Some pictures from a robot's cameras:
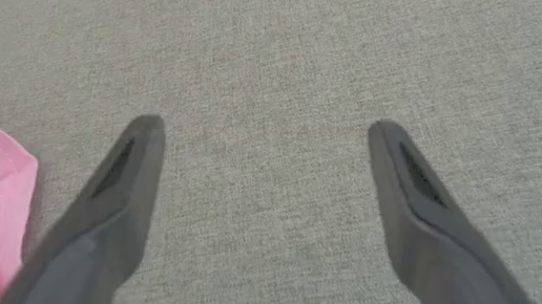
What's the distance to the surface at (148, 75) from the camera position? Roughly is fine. 25 cm
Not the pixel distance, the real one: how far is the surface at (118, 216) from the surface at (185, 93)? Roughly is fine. 16 cm
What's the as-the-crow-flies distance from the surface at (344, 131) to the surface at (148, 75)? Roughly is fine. 10 cm
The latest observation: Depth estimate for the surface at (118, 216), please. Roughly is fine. 8 cm
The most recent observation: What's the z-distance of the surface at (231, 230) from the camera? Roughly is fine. 19 cm
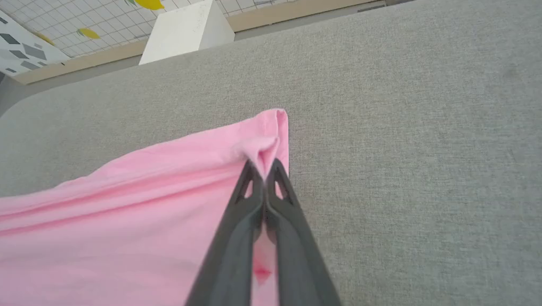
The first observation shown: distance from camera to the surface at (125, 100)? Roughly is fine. 24 cm
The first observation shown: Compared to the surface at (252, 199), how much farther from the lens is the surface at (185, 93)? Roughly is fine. 4 cm
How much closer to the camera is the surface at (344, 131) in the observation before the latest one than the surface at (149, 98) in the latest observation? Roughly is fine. 12 cm
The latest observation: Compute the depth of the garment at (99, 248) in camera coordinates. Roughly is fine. 19 cm
